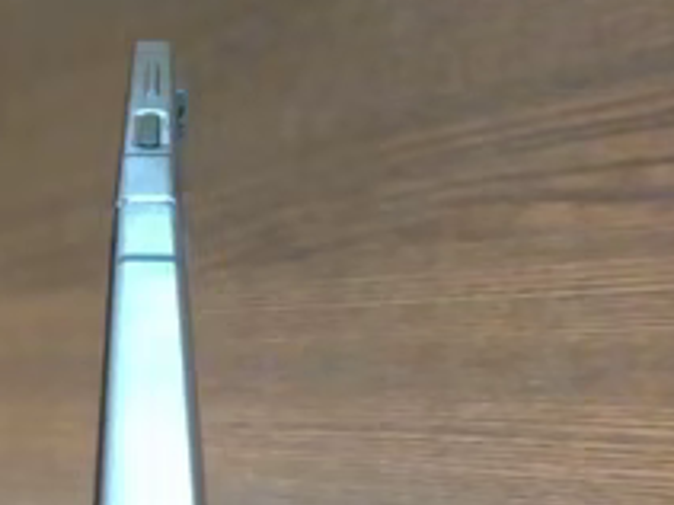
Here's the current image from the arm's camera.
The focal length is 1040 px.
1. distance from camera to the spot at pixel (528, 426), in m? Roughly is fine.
That's 0.33 m.
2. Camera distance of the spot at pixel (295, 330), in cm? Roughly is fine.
Close to 39 cm.
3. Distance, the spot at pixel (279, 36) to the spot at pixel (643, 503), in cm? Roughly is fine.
I'd say 22 cm.
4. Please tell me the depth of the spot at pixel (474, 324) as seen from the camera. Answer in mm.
Around 349 mm.
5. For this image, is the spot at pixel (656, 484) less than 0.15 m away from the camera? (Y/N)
N
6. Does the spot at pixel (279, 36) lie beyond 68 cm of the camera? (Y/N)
N
